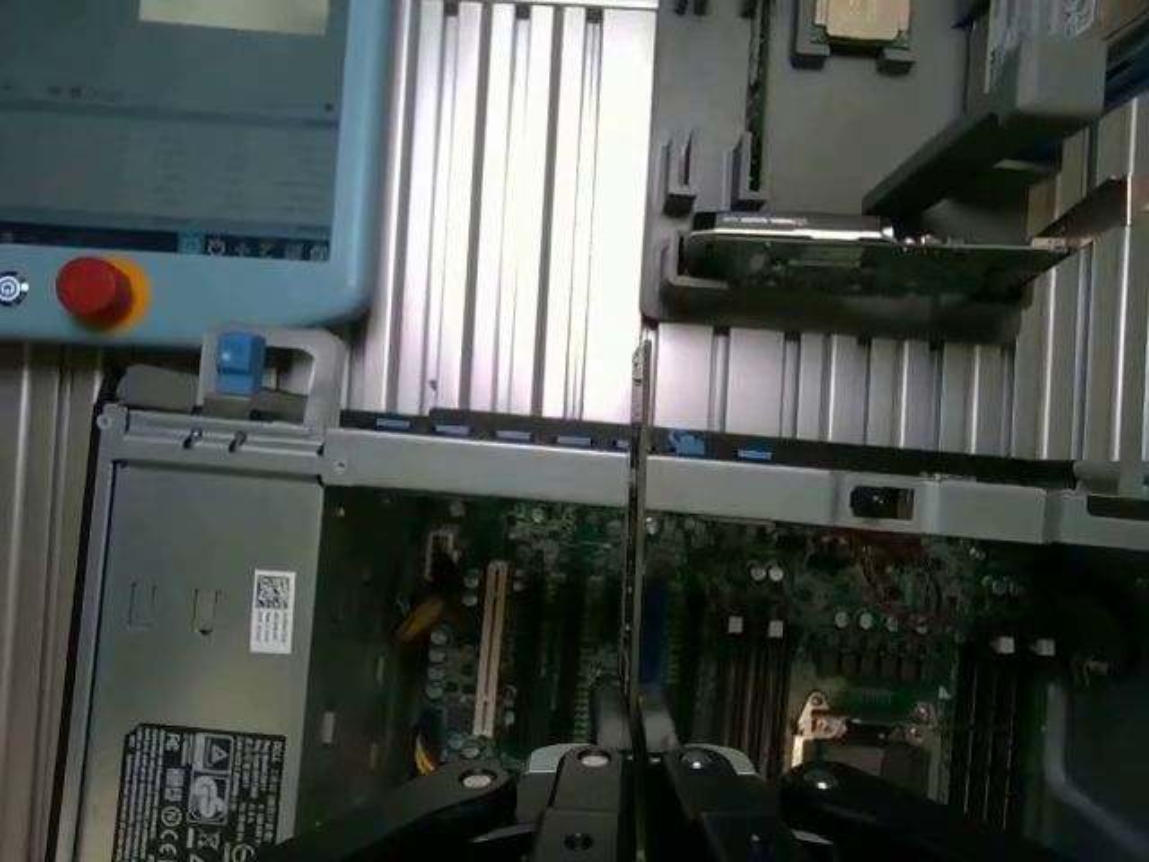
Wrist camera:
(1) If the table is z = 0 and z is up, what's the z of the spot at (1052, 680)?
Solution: 0.7 inches.
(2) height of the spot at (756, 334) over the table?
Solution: 0.0 inches.
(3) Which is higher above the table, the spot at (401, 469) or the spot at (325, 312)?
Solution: The spot at (401, 469).
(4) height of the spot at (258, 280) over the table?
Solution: 1.5 inches.
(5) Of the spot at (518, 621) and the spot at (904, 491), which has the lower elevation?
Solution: The spot at (518, 621).
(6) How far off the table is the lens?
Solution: 15.1 inches.
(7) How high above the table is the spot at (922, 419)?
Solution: 0.0 inches.
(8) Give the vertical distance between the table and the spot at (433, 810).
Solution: 11.4 inches.
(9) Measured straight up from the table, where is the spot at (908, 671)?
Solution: 0.9 inches.
